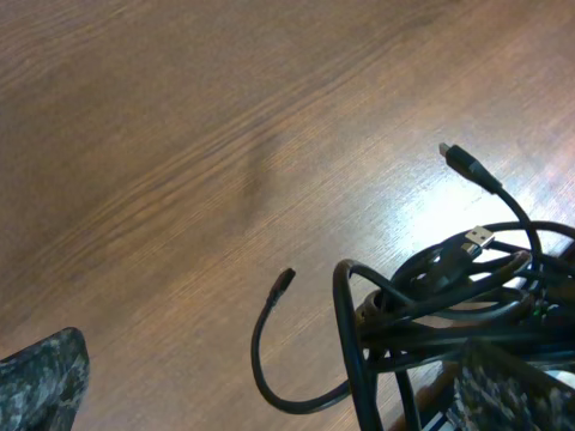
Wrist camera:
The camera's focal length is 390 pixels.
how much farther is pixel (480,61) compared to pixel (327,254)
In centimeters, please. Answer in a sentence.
Along the optical axis, pixel (480,61) lies beyond pixel (327,254) by 6.5 centimetres.
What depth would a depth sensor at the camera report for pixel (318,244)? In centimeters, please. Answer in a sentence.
Pixel (318,244) has a depth from the camera of 39.7 centimetres.
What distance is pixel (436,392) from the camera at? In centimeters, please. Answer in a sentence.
The z-distance from the camera to pixel (436,392) is 41.5 centimetres.
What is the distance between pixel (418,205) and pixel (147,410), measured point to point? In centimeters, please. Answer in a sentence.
A straight line from pixel (418,205) to pixel (147,410) would be 33.8 centimetres long.
